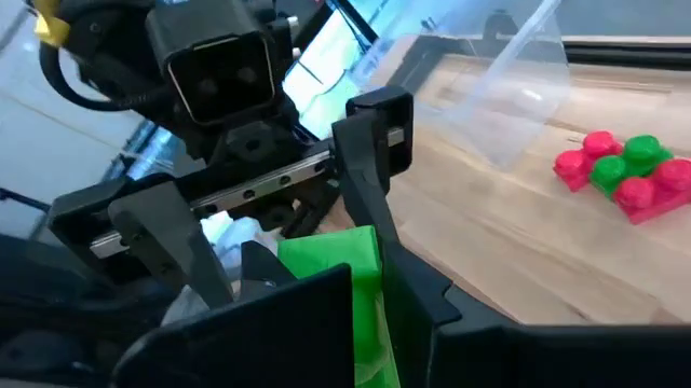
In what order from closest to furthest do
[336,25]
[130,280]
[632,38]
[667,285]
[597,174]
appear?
1. [130,280]
2. [667,285]
3. [597,174]
4. [632,38]
5. [336,25]

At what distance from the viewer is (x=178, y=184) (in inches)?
6.73

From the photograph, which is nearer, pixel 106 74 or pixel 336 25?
pixel 106 74

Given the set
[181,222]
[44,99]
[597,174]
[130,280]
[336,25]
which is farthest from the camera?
[336,25]

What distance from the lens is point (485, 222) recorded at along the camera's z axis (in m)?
0.44

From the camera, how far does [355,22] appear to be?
8.285 feet

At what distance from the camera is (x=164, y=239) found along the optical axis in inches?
5.74

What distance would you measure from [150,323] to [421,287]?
64.4 cm

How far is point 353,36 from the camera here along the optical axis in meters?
2.90

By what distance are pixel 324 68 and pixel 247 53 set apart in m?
2.99

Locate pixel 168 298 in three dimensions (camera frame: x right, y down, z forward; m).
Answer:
(-0.308, 0.174, 0.584)

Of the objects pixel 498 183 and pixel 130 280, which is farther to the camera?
pixel 498 183

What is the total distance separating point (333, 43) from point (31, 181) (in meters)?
2.57

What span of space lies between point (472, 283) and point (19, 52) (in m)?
3.20

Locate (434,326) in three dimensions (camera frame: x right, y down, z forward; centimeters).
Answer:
(1.5, 2.4, 6.4)

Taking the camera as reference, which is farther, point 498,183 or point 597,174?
point 498,183

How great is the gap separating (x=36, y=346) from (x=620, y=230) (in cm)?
231.7

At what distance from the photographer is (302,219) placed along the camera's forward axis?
0.69m

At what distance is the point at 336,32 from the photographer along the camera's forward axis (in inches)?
121.42

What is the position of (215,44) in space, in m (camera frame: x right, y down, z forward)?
(-0.058, -0.063, 0.147)

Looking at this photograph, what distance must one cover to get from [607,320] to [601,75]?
0.30 m

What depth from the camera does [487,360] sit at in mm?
45

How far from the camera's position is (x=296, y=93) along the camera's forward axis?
122.71 inches
